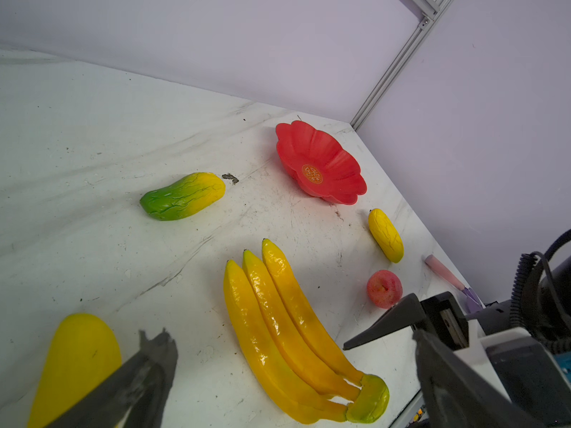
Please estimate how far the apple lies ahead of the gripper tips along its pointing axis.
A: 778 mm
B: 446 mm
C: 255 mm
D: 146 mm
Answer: C
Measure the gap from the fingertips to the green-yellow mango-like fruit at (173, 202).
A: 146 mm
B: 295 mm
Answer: B
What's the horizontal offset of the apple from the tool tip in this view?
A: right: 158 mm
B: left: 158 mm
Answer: A
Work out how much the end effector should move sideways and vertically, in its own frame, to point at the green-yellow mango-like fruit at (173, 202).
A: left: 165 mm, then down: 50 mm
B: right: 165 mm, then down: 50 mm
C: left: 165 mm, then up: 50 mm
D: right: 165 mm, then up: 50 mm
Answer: A
